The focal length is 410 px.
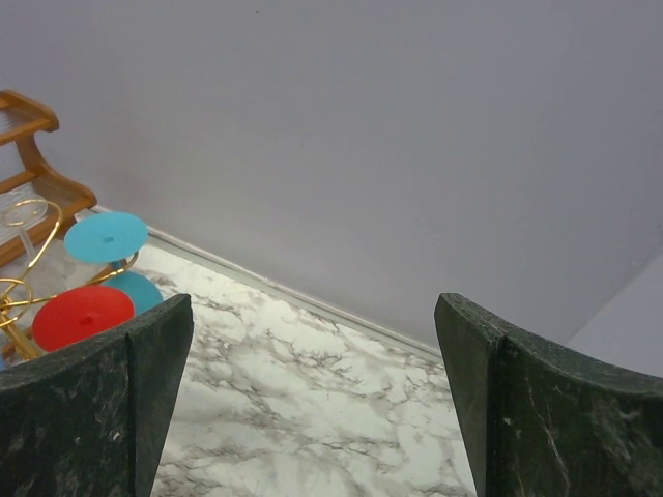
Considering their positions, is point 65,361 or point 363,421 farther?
point 363,421

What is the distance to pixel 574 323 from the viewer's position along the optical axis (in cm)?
68.2

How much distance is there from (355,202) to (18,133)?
0.511 metres

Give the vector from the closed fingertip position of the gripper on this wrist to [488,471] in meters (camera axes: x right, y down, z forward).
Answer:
(0.046, 0.038, -0.047)

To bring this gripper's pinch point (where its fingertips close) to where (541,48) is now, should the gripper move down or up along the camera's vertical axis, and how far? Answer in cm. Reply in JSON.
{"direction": "up", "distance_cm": 25.0}

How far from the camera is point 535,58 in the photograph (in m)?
0.469

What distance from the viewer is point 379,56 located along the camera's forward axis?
1.735 feet

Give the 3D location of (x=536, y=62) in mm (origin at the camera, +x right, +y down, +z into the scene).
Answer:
(237, -219, 471)

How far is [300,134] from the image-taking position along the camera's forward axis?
0.640 meters

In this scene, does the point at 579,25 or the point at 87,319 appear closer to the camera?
the point at 87,319

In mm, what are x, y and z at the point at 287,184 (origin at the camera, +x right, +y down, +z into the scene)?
(-80, -114, 710)

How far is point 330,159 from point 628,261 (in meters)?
0.463

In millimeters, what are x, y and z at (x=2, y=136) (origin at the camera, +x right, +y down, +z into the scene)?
(-468, -162, 570)

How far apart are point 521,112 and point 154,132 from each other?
60.9 cm

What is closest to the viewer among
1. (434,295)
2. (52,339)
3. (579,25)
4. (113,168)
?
(52,339)

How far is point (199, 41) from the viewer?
1.978ft

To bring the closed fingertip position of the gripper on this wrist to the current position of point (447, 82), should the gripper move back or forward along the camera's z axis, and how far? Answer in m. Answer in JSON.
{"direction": "forward", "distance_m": 0.370}

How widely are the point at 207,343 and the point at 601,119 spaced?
680 mm

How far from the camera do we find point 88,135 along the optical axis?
802 mm

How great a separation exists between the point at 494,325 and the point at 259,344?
68.3 centimetres

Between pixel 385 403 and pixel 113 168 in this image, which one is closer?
pixel 385 403

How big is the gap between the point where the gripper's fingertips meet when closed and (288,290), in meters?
0.714

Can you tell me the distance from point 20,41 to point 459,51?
755mm

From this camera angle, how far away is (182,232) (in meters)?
0.883

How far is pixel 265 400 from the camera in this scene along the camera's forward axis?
675 millimetres

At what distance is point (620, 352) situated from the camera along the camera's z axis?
1.857 feet

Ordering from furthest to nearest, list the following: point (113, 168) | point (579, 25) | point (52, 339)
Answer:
point (113, 168), point (579, 25), point (52, 339)
